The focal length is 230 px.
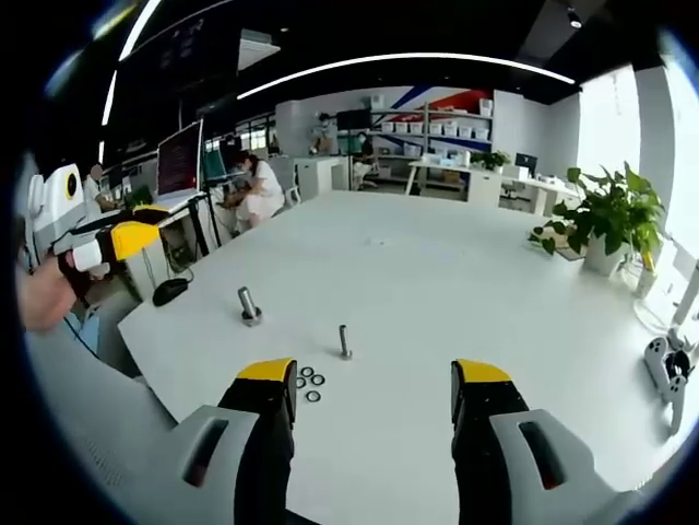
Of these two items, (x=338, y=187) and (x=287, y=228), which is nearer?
(x=287, y=228)

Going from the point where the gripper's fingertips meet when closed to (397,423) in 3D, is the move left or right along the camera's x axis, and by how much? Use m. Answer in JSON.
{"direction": "right", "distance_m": 0.022}

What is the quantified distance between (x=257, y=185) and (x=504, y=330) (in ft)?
7.786

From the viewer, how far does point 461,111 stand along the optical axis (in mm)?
4109

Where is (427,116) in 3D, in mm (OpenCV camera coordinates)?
(1355, -3286, 4435)

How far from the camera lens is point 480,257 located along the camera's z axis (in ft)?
1.841

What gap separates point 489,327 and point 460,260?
0.233 meters

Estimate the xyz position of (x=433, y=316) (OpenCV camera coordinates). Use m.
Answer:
(0.112, 0.098, 0.381)

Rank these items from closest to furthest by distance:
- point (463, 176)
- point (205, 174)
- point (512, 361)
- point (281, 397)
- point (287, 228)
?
point (281, 397), point (512, 361), point (287, 228), point (205, 174), point (463, 176)

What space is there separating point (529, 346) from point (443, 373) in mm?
164

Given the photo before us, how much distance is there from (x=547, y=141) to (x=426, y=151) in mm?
3019

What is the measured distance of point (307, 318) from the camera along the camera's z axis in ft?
1.246

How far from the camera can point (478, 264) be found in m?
0.533

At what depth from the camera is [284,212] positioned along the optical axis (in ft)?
3.056

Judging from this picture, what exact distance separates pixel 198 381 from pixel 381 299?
1.169ft

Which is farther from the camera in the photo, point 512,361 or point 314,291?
point 314,291

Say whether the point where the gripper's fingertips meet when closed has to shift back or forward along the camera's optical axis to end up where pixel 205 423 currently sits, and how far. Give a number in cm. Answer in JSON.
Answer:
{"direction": "back", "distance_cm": 8.2}

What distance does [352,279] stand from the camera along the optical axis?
0.486 metres

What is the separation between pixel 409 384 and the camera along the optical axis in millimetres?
266

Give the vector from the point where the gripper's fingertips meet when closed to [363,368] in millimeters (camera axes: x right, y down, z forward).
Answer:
(-19, 94, 165)

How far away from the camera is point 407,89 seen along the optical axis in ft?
14.347

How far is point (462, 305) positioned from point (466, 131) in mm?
5199

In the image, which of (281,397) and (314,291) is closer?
(281,397)

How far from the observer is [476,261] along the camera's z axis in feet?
1.774

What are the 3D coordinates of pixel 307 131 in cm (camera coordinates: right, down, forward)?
(-166.2, -347.9, 542.8)

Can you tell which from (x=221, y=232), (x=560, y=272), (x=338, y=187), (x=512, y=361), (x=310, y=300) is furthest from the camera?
(x=338, y=187)

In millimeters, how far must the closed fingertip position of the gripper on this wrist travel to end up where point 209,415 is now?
101
